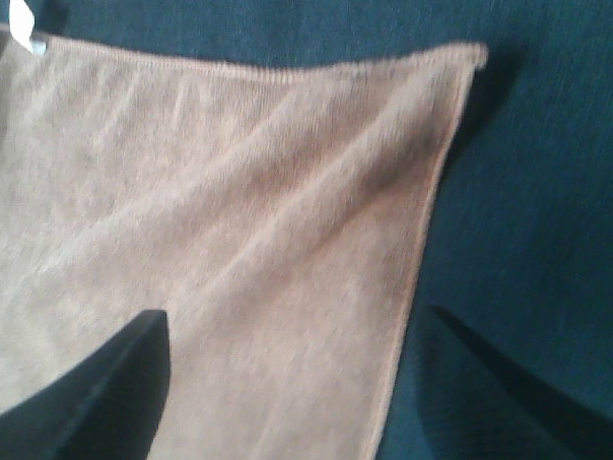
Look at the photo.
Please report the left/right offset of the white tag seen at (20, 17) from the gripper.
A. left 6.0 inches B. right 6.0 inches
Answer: A
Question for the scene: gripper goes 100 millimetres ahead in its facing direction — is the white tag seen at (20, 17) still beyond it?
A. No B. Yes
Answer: B
